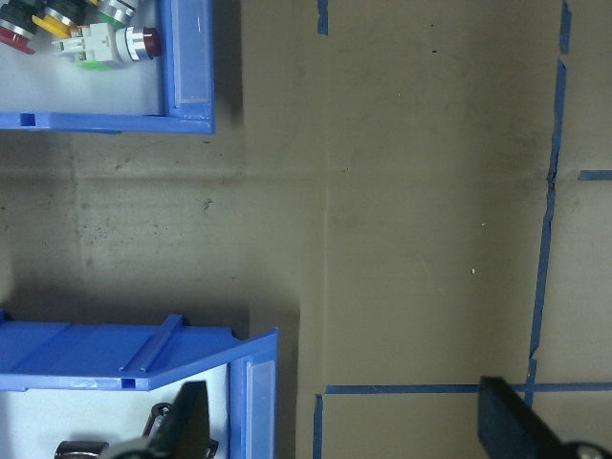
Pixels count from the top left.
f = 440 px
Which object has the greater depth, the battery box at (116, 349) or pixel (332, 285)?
Pixel (332, 285)
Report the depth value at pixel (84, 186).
45 centimetres
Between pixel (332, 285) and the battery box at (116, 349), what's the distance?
22 centimetres
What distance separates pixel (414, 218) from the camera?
46 centimetres
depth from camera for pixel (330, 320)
48 centimetres
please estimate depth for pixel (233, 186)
45 centimetres
